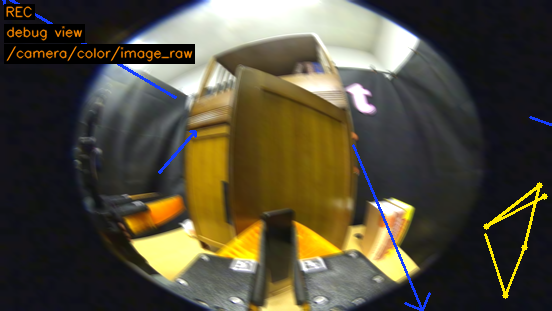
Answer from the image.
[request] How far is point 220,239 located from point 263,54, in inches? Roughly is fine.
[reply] 42 inches
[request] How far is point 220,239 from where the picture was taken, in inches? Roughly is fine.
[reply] 17 inches
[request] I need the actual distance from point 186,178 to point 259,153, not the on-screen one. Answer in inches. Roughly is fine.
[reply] 18 inches
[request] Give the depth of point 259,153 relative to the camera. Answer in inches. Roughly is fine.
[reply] 6 inches
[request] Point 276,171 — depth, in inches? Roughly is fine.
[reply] 7 inches
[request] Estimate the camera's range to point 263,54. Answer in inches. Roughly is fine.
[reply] 23 inches
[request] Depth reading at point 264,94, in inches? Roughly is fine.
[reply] 7 inches
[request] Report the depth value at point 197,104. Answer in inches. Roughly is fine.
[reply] 19 inches
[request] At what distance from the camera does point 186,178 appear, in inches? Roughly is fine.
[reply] 18 inches
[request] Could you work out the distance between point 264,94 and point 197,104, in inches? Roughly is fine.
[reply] 19 inches
